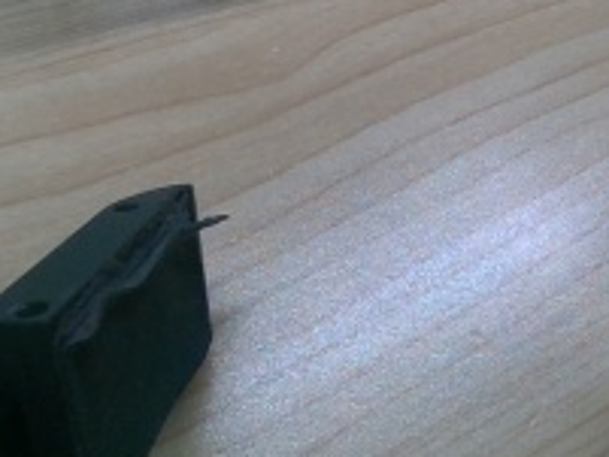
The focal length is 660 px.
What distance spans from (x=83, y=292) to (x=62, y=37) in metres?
0.085

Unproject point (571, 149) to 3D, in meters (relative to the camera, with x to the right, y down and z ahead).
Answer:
(0.056, -0.017, 0.131)

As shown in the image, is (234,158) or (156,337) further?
(234,158)

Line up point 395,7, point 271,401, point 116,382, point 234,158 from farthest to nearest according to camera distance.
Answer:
point 395,7, point 234,158, point 271,401, point 116,382

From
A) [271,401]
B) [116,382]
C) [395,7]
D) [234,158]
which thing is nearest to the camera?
[116,382]

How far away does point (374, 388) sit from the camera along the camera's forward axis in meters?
0.106

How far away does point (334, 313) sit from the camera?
0.113m

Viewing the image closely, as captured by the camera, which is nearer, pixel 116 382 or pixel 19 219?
pixel 116 382

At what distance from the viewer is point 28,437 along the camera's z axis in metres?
0.070

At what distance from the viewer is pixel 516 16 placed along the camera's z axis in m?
0.150

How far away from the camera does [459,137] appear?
132 millimetres

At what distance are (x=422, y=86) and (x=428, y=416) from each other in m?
0.070

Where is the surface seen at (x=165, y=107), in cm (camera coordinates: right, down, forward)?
(-2.6, -2.3, 13.3)

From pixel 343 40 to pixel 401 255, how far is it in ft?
0.173

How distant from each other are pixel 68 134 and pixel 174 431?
2.32 inches

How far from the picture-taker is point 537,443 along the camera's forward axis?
4.01 inches

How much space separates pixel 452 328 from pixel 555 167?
4.3 cm

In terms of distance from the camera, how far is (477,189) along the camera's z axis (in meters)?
0.126

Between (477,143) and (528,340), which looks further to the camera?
(477,143)

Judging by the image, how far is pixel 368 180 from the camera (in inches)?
4.96

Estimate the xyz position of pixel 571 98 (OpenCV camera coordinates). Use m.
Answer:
(0.059, -0.029, 0.138)

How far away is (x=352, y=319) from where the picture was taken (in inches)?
4.42

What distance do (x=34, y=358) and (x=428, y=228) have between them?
7.3 centimetres
